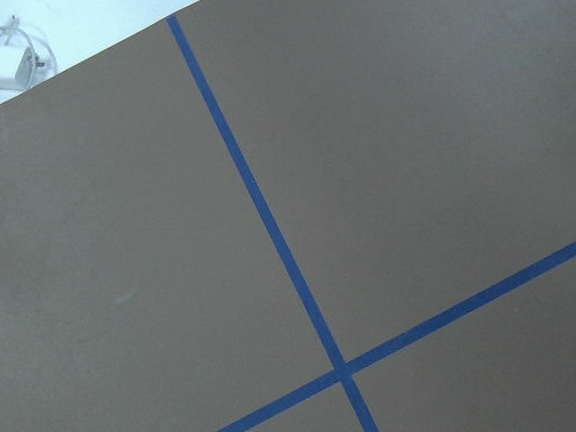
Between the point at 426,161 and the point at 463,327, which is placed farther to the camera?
the point at 426,161

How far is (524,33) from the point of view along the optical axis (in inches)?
18.75

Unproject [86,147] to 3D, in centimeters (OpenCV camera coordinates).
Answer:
(-19.6, -6.6, 52.7)

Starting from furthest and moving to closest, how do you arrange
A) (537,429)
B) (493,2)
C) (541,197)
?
(493,2) → (541,197) → (537,429)

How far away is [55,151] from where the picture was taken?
0.533 meters

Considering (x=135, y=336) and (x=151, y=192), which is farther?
(x=151, y=192)

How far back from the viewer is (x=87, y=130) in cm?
53.4

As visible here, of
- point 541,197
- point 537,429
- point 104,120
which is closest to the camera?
point 537,429

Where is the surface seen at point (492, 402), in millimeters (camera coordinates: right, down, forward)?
(151, 139, 383)

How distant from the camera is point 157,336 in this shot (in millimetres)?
450

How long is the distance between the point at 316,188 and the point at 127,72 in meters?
0.237

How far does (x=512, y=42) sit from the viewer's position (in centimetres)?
47.6

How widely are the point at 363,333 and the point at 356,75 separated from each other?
0.238 metres

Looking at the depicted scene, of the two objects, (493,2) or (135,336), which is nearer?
(135,336)

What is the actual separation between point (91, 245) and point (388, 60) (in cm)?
32.2

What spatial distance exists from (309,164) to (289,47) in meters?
0.128

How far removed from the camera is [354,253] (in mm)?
441

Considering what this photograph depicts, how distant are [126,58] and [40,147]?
0.123 meters

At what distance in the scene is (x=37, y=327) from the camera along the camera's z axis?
475mm

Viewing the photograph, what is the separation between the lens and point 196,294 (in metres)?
0.456

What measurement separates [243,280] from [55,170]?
0.224m

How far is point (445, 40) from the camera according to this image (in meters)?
0.490

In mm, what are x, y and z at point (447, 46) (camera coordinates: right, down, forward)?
(148, -158, 487)
